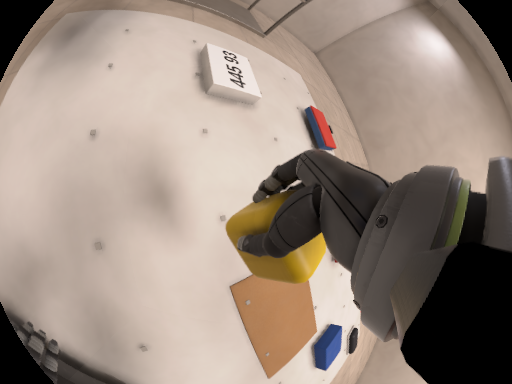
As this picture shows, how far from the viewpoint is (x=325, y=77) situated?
177.7 cm

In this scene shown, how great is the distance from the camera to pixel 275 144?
1.794ft

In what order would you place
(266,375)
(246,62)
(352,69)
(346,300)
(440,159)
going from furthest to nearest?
(352,69)
(440,159)
(346,300)
(246,62)
(266,375)

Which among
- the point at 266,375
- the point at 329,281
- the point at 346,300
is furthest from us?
the point at 346,300

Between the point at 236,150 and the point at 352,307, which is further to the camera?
the point at 352,307

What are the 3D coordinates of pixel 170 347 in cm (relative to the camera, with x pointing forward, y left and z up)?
(19.7, 16.9, -30.7)

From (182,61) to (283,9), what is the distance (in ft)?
7.057

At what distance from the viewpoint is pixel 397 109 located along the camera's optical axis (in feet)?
4.715

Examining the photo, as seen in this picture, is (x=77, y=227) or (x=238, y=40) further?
(x=238, y=40)

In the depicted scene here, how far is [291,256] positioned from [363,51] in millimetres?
3001

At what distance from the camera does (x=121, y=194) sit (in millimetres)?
231

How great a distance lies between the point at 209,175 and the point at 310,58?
2.310 m

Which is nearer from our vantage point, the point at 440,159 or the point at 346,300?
the point at 346,300

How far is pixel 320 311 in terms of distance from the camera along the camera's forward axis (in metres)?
0.517

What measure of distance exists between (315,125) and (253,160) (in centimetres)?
44.0

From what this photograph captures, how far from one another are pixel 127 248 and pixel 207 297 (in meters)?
0.183

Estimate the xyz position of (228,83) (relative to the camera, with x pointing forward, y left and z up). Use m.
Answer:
(0.399, 0.077, 0.305)

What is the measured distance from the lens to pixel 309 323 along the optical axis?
455mm

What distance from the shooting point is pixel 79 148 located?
17.9cm

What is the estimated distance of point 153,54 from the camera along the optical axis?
0.998ft

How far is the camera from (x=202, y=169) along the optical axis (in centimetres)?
35.3

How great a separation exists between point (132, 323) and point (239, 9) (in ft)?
5.942

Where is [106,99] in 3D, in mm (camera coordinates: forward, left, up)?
(219, 324, 200)
